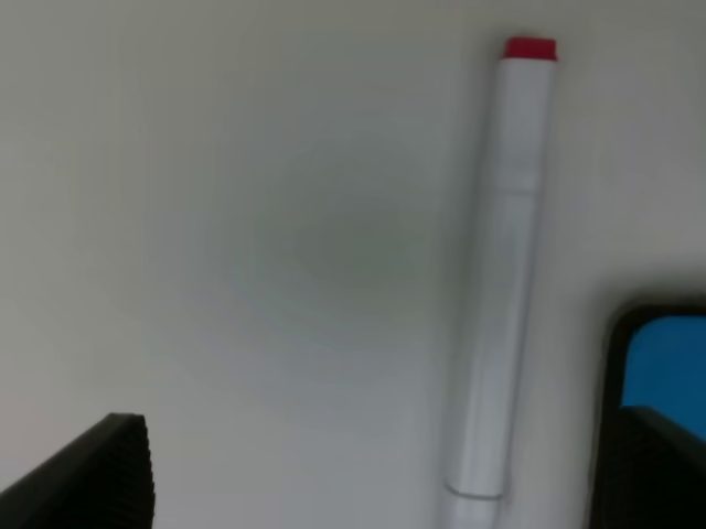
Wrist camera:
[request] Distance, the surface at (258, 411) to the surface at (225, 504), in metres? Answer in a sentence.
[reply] The distance separating the surface at (258, 411) and the surface at (225, 504) is roughly 0.026 metres.
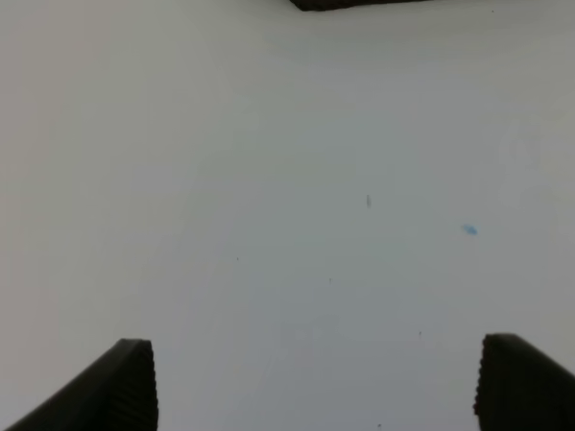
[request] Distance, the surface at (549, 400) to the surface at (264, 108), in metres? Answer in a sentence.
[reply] The distance separating the surface at (549, 400) and the surface at (264, 108) is roughly 0.405 metres.
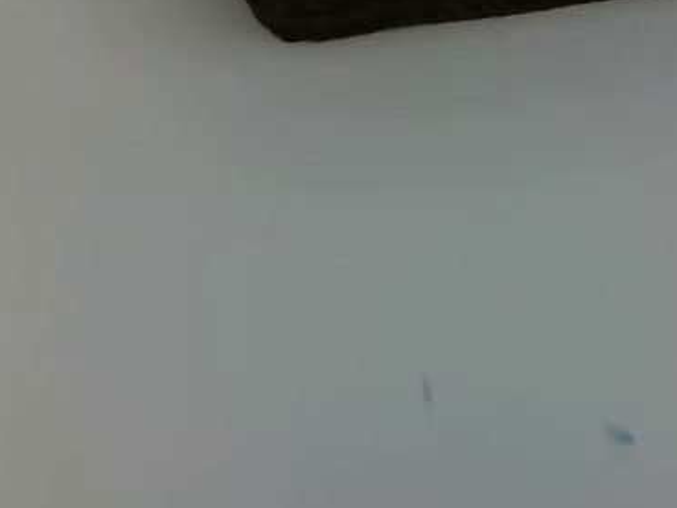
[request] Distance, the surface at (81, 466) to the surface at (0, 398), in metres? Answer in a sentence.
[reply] The distance separating the surface at (81, 466) and the surface at (0, 398) is roughly 0.045 metres.
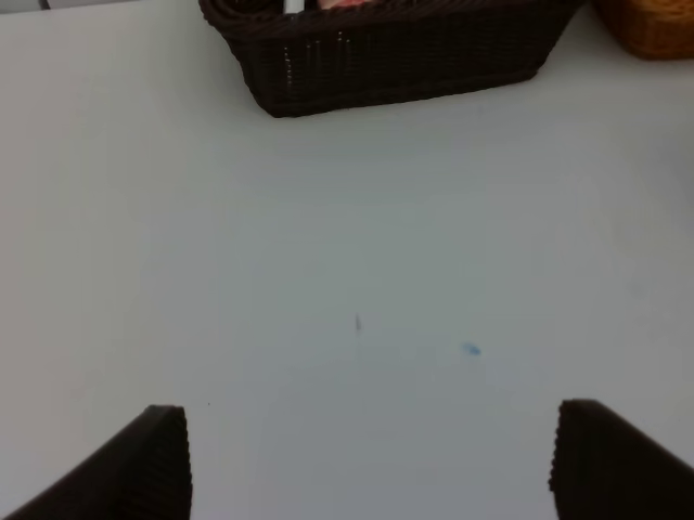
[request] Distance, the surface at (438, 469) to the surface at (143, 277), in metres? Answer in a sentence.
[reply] The distance separating the surface at (438, 469) and the surface at (143, 277) is roughly 0.228 metres.
